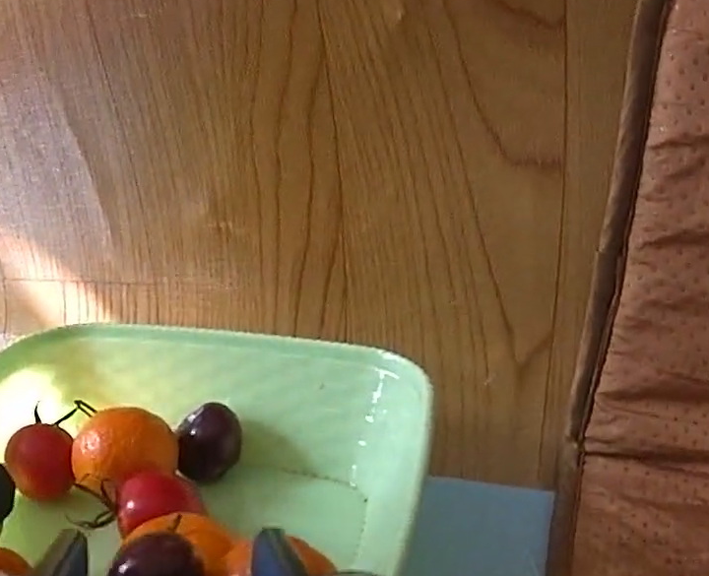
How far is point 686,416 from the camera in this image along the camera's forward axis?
279mm

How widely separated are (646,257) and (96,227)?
0.238 meters

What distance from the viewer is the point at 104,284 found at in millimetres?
337

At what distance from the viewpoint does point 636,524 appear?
24.9 cm

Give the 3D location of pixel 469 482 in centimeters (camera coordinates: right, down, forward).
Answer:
(4.8, 7.6, 28.6)

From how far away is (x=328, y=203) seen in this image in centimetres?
30.0

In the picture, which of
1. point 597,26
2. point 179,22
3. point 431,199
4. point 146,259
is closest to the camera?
point 597,26

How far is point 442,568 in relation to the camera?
0.240 metres

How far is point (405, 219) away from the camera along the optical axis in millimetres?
297

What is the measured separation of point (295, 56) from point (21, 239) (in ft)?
0.556

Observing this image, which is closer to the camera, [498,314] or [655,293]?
[655,293]

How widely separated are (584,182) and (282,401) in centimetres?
14.6

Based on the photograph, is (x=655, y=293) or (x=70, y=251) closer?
(x=655, y=293)

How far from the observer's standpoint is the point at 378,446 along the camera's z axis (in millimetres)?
263

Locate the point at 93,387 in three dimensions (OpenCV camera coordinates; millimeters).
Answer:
(-111, 42, 297)

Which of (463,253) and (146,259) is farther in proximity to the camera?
(146,259)

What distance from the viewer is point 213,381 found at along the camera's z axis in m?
0.289

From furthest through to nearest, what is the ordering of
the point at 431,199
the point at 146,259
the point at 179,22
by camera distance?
the point at 146,259 > the point at 431,199 > the point at 179,22

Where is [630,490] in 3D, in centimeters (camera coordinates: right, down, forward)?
(11.2, 7.4, 26.8)

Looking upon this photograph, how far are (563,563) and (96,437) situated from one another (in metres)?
0.173

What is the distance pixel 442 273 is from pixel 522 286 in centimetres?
3.4

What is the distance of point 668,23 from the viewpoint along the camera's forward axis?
0.229 meters

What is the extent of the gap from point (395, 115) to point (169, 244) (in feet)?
0.389
